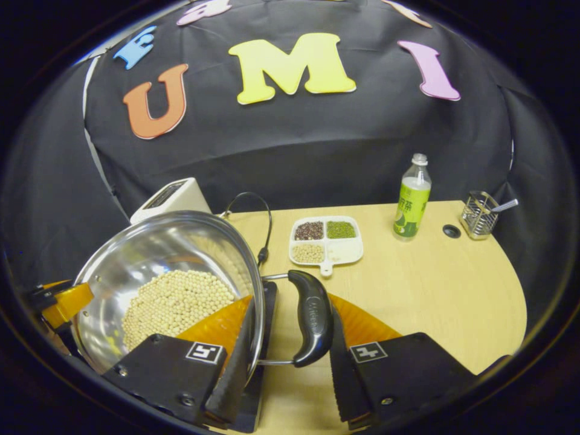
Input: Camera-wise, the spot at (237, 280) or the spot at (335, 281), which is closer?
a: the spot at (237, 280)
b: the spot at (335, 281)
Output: a: the spot at (237, 280)
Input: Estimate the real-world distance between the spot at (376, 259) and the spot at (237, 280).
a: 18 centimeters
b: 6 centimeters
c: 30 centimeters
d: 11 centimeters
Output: c: 30 centimeters
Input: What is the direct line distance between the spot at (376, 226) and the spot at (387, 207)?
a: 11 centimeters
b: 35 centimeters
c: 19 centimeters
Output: a: 11 centimeters
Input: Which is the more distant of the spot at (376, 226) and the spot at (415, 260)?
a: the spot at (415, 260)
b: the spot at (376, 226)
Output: b: the spot at (376, 226)
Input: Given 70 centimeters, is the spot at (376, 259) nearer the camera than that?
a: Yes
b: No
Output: a: Yes
